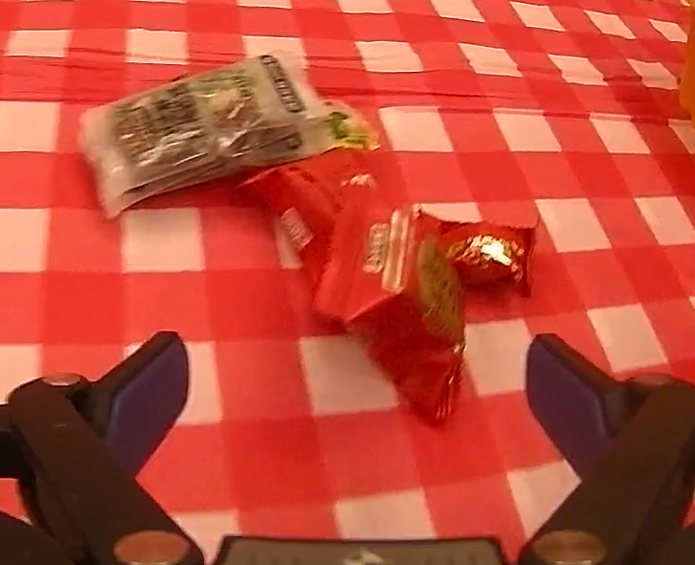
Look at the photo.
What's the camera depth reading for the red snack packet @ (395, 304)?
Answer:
198 millimeters
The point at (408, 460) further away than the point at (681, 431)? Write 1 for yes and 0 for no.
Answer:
1
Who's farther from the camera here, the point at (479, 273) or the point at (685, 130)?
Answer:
The point at (685, 130)
